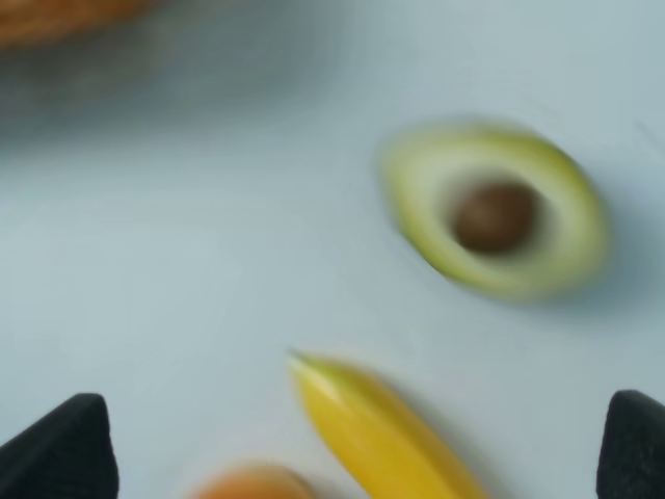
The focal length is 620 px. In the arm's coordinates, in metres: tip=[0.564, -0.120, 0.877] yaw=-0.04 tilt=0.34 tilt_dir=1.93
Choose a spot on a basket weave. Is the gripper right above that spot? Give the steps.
Basket weave: at (28, 21)
Where the gripper would land: (389, 291)
Offset right in the image ~ -0.149 m
Offset up in the image ~ 0.116 m
Image right, in the arm's axes = (cos(yaw), sin(yaw)) = (cos(-0.04), sin(-0.04)) = (0.999, -0.040)
Image up, in the arm's axes = (-sin(yaw), cos(yaw)) = (0.040, 0.999)
Move = offset right * image right + offset up * image up = -0.149 * (0.999, -0.040) + 0.116 * (0.040, 0.999) = (-0.144, 0.122) m
Target = tip + move = (0.564, -0.120) + (-0.144, 0.122) = (0.420, 0.002) m
Distance to move = sqrt((-0.144)**2 + 0.122**2) = 0.189 m
Lined up (within 0.02 m)? 0.189 >= 0.02, so no
